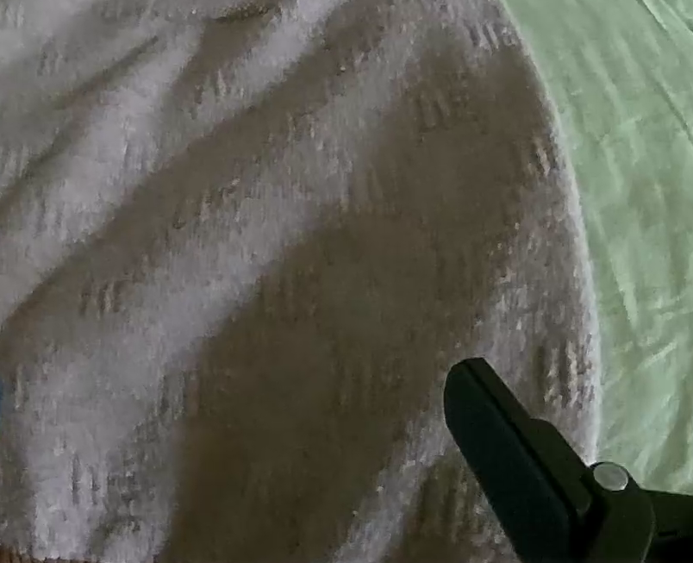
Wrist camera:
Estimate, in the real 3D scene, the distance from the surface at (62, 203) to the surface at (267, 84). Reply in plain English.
Straight line: 11.0 cm.

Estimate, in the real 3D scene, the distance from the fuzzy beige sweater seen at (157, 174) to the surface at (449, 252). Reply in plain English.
Straight line: 12.7 cm.

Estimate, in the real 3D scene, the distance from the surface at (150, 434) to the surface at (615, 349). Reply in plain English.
Straight line: 16.1 cm.

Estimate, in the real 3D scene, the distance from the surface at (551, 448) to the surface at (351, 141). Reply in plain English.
Straight line: 15.3 cm.

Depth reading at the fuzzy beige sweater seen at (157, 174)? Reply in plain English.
Roughly 21.5 cm.

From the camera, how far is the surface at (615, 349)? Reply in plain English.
16.1 cm or so.

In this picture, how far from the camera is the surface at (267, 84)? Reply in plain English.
About 23.5 cm.

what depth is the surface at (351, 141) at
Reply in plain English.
Approximately 20.8 cm.

